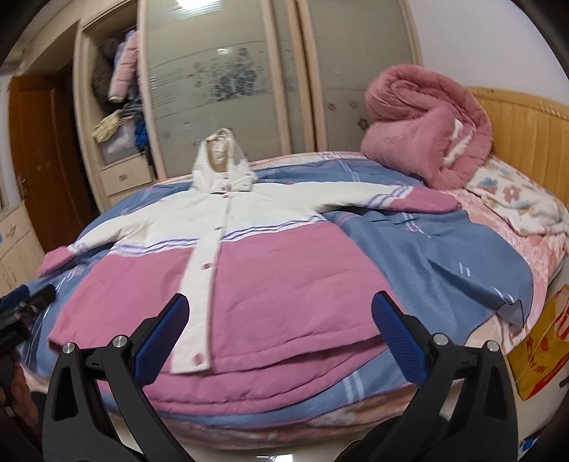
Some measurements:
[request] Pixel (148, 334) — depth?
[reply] It's about 0.074m away.
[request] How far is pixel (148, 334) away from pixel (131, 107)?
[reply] My estimate is 1.570m.
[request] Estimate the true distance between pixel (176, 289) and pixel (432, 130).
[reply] Roughly 0.905m in a straight line.
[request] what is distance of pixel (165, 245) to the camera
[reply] Estimated at 0.432m.
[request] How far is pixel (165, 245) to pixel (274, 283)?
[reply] Looks like 0.283m.
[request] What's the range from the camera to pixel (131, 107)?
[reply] Roughly 1.005m.
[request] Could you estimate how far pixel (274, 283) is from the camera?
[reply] The camera is 0.292m from pixel (274, 283).
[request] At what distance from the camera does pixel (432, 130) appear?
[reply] 0.604m.
